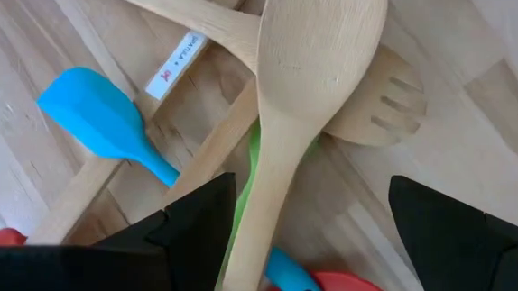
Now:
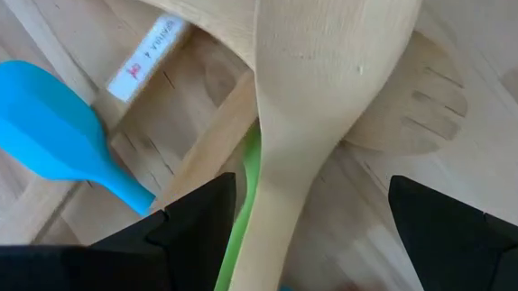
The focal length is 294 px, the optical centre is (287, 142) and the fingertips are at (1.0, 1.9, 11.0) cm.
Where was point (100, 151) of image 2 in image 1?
[139, 137]
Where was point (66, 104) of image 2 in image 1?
[116, 100]
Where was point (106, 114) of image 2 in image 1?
[144, 109]
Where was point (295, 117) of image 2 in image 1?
[286, 115]
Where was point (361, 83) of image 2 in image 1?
[337, 90]
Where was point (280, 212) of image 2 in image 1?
[273, 190]
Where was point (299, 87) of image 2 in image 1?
[290, 92]
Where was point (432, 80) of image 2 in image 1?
[397, 87]
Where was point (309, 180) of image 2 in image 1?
[294, 166]
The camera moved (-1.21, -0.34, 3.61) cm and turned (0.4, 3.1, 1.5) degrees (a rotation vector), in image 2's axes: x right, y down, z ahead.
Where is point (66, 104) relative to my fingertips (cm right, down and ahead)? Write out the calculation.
Same point in image 1: (116, 100)
Lens distortion: small
Corrected for the turn = (116, 100) rotated by (-0.4, -3.1, -1.5) degrees = (93, 106)
Shift in x = 93 - 66 = 27 px
Pixels from centre = 93 - 287 = -194 px
Depth = (focal length × move right - pixels from centre × move ahead) / shift = (294 × (-1.21) - (-194) × 3.61) / 27 = (-355.74 - (-700.34)) / 27 = 344.6 / 27 = 12.8 cm
Right of the camera ≈ -9.8 cm
Down from the camera ≈ -1.7 cm
Offset = (right, down, depth) - fingertips = (-9.8, -1.7, 12.8) - (1.0, 1.9, 11.0) = (-10.8, -3.6, 1.8) cm
Is that point where the fingertips would close? no
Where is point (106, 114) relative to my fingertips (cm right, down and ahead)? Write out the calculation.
Same point in image 1: (144, 109)
Lens distortion: small
Corrected for the turn = (144, 109) rotated by (-0.4, -3.1, -1.5) degrees = (123, 114)
Shift in x = 123 - 106 = 17 px
Pixels from centre = 123 - 287 = -164 px
Depth = (focal length × move right - pixels from centre × move ahead) / shift = (294 × (-1.21) - (-164) × 3.61) / 17 = (-355.74 - (-592.04)) / 17 = 236.3 / 17 = 13.9 cm
Right of the camera = (x - centre x) × depth / focal length = (106 - 287) × 13.9 / 294 = -8.6 cm
Down from the camera = (y - centre y) × depth / focal length = (114 - 142) × 13.9 / 294 = -1.3 cm
Offset = (right, down, depth) - fingertips = (-8.6, -1.3, 13.9) - (1.0, 1.9, 11.0) = (-9.6, -3.2, 2.9) cm
Is that point where the fingertips would close? no
